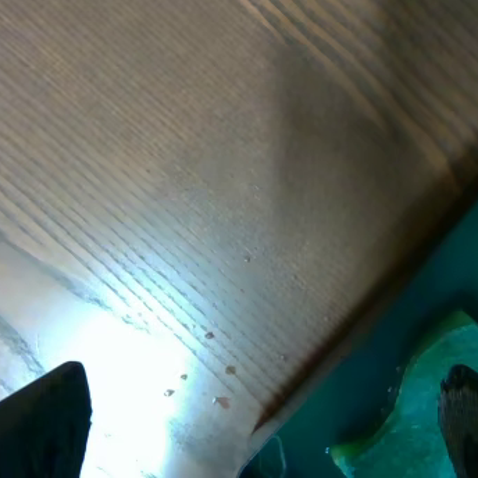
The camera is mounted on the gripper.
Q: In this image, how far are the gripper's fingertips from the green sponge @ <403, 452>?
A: 8.9 inches
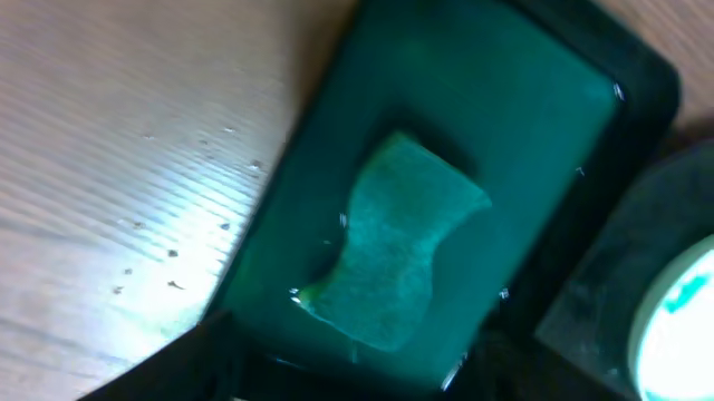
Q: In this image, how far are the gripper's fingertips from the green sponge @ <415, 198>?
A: 4.5 inches
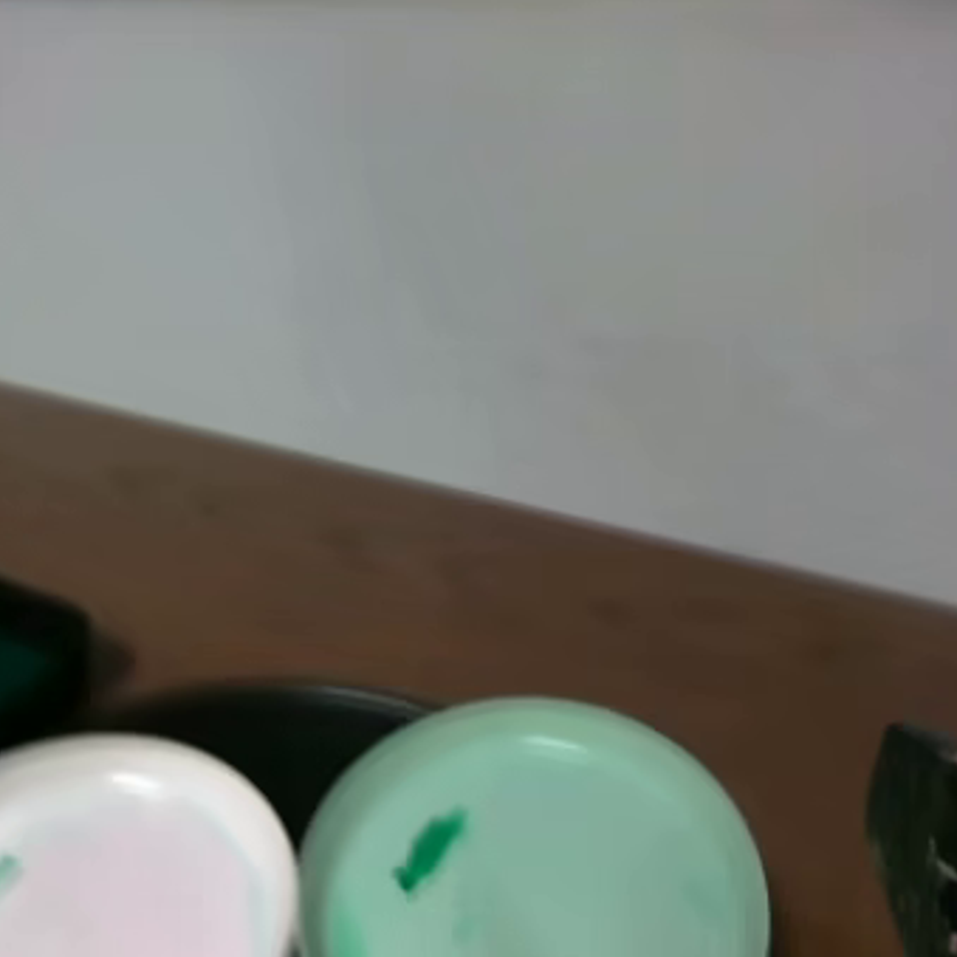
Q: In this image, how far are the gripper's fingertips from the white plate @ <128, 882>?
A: 14.0 inches
